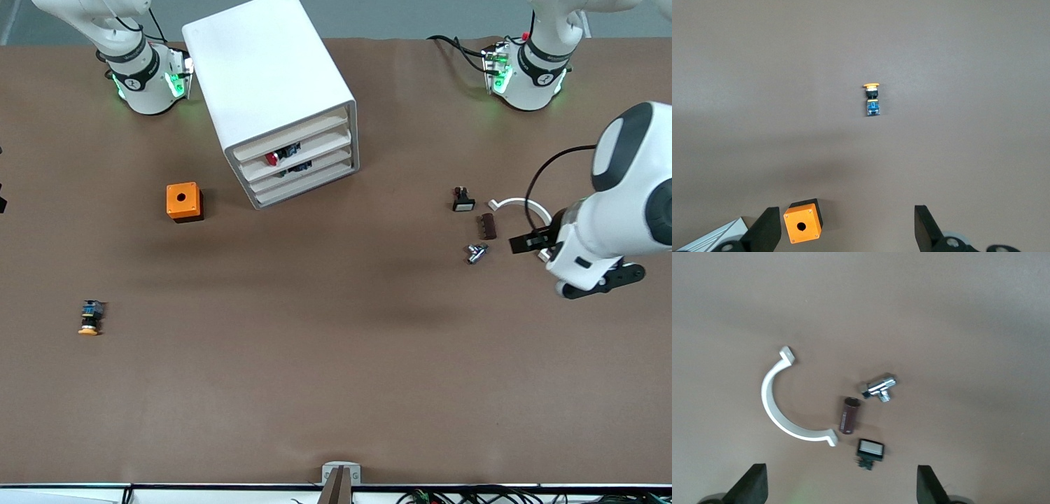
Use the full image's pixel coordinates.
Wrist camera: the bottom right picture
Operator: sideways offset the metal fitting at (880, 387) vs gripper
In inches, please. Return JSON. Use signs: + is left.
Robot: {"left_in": -1.8}
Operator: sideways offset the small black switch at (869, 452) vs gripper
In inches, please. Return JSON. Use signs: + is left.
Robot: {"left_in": -1.2}
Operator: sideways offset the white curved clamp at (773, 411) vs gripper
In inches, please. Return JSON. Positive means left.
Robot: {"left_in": 5.7}
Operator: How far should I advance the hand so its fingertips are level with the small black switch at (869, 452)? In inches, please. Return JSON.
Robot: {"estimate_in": 11.5}
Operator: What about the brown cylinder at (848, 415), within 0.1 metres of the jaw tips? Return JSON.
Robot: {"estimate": false}
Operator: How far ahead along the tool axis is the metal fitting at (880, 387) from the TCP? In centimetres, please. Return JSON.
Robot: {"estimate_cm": 25.4}
